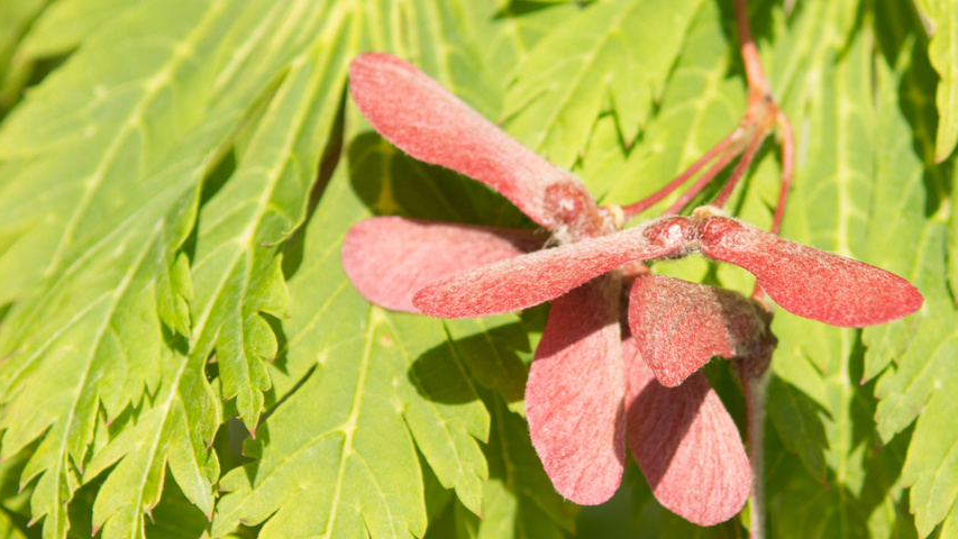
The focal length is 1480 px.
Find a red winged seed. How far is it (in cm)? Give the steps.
Pixel: (548, 270)
Endpoints: (418, 308), (690, 229)
Apparent size = √((690 − 418)² + (308 − 229)²) = 283 px
Real size ≈ 2.3 cm
Depth = focal length × real size / apparent size = 1480 × 2.3 / 283 = 12.0 cm
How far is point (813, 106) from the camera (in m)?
0.166
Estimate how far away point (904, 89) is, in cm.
16.6
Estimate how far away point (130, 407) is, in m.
0.151
